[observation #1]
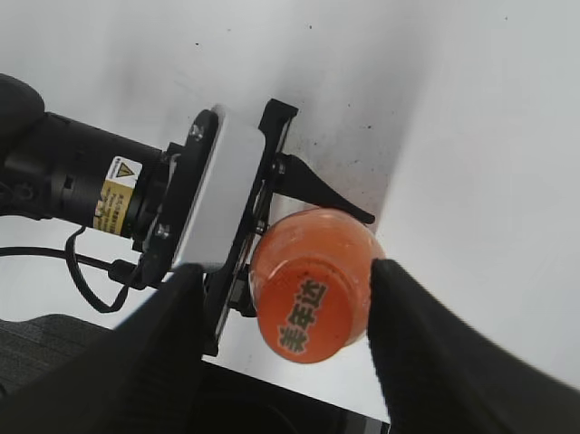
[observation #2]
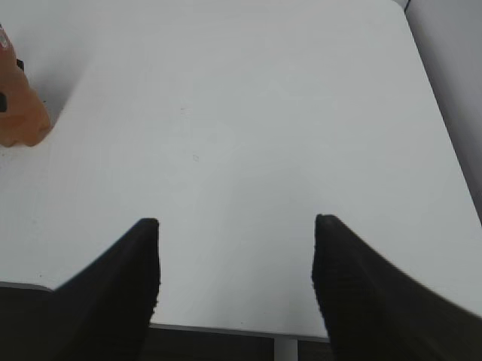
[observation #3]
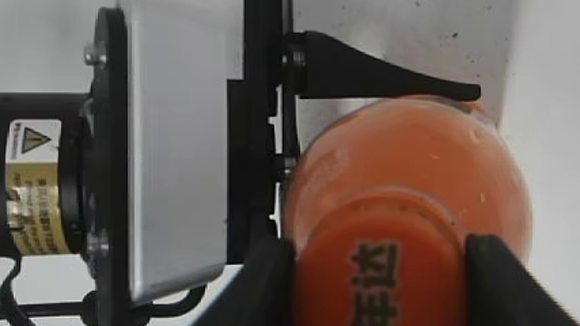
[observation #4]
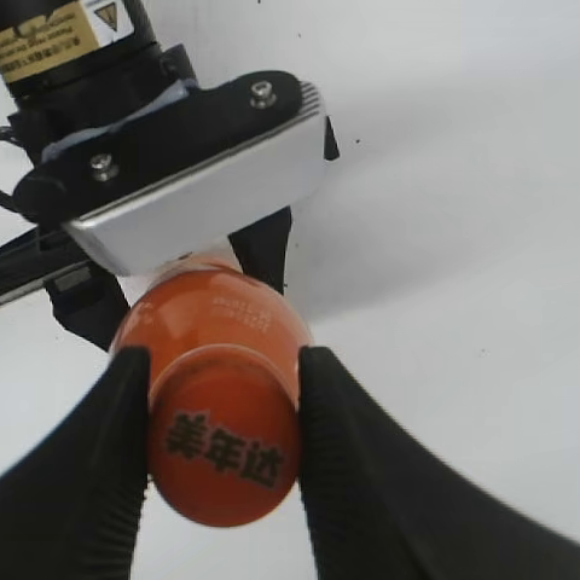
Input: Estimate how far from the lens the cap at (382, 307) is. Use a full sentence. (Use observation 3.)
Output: The depth of the cap at (382, 307) is 4.6 inches.
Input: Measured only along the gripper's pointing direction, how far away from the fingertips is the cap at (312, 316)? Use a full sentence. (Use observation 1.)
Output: Looking down the gripper's axis, the fingertips are behind the cap at (312, 316) by 1.0 inches.
